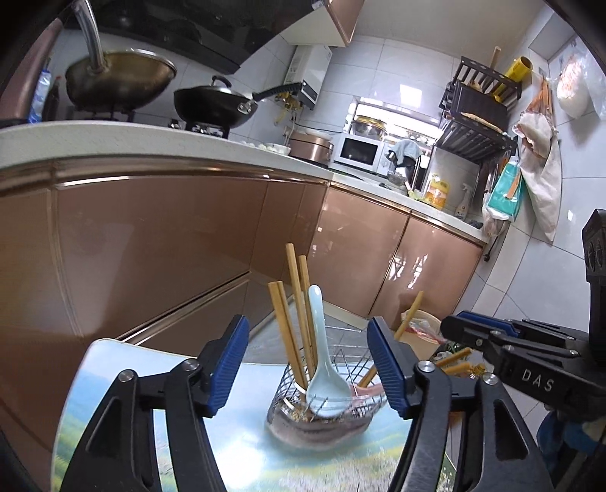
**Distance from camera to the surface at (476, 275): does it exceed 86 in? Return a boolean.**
False

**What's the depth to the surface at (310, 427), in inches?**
The camera is 8.7 in from the surface at (310, 427).

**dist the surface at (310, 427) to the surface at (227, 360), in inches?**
Approximately 8.2 in.

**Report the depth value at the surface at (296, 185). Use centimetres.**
Looks like 83.7 cm.

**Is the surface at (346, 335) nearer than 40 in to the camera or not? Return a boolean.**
False

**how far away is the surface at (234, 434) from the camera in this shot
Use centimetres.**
Roughly 23.9 cm.

